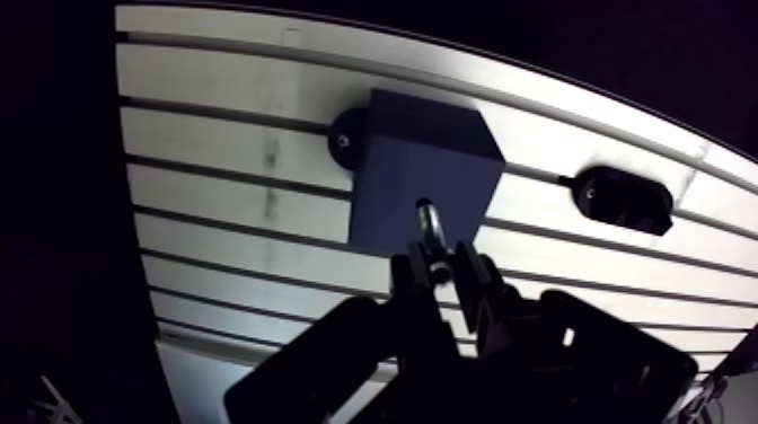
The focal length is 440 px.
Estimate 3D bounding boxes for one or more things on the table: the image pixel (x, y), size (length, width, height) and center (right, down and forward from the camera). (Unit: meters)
- black oval plastic part: [606, 194], [0.098, 0.037, 0.040], [0.196, -0.011, 0.298] m

